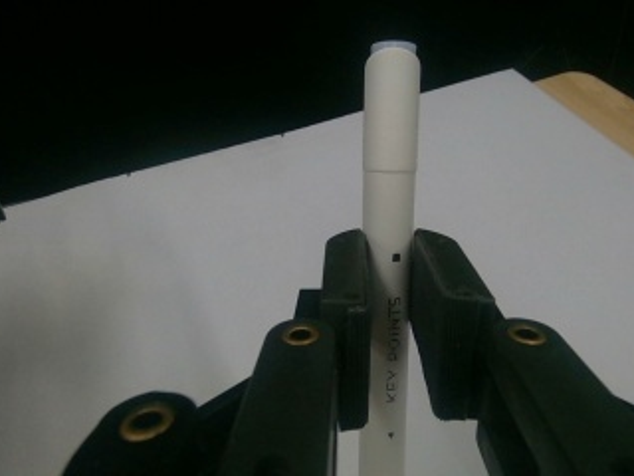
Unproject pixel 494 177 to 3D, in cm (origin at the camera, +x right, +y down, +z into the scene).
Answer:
(14.0, -4.8, 33.1)

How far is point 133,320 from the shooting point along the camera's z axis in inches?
10.42

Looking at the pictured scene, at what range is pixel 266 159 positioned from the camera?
0.358 metres

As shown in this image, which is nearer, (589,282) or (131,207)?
(589,282)

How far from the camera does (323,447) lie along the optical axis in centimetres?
4.7

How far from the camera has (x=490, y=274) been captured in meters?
0.271

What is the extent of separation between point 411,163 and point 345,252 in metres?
0.026

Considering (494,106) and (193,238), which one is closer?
(193,238)

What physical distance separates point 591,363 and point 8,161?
0.508 meters

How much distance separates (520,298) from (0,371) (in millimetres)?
303

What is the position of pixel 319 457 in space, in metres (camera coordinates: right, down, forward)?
(0.000, 0.024, 0.047)

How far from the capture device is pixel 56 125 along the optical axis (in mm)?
455

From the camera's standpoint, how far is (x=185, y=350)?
250mm

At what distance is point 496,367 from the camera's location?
0.064 m

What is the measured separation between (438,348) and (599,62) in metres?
1.610

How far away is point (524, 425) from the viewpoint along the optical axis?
54mm

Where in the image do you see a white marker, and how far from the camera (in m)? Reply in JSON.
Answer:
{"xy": [391, 179], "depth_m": 0.095}

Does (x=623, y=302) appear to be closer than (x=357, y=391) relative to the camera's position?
No
